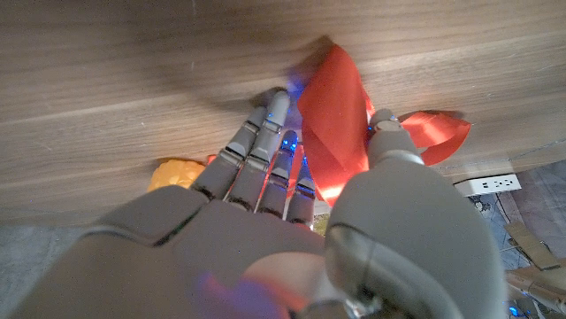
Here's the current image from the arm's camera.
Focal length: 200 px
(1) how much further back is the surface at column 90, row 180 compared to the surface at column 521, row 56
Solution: 9.7cm
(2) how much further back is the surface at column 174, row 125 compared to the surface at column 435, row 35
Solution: 4.4cm
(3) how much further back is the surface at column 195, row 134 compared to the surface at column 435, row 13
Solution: 6.6cm
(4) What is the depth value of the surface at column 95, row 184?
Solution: 23.1cm
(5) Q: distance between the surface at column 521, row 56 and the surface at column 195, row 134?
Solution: 23.0cm
